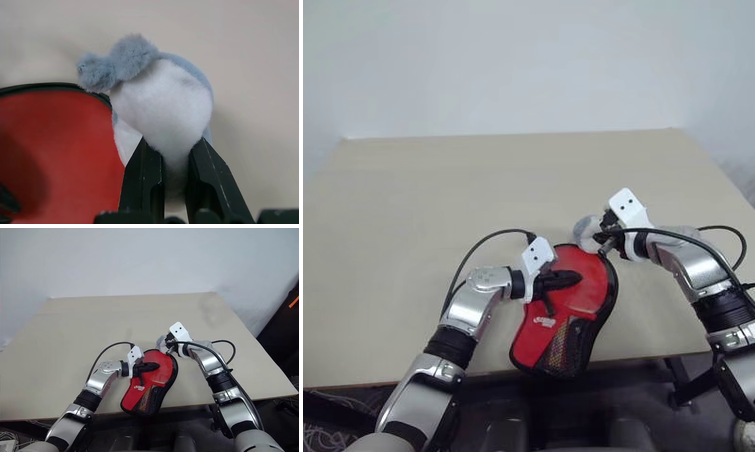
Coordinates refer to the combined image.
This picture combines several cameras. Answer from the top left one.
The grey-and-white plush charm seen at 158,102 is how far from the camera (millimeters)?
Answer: 66 millimeters.
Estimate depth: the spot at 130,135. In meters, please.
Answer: 0.089 meters.
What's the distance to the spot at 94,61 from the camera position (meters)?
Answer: 0.073 meters.
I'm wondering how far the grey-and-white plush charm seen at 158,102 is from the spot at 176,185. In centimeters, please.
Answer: 3.2 centimeters.
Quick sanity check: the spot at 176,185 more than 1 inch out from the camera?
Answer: Yes.
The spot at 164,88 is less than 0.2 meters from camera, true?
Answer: Yes.
